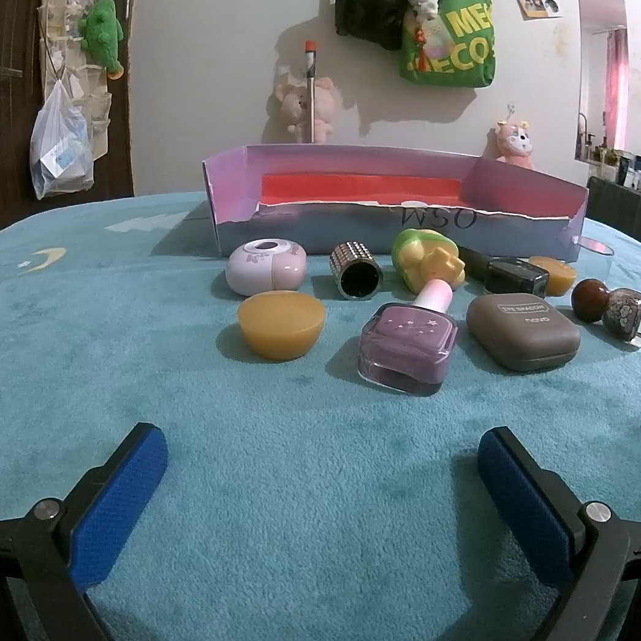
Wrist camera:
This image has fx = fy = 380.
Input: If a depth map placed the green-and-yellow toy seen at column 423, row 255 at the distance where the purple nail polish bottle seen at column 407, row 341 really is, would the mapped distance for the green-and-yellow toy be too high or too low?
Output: Too low.
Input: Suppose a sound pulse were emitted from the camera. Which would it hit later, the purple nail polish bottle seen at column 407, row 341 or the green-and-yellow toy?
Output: The green-and-yellow toy.
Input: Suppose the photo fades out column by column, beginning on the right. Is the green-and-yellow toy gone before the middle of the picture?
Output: Yes.
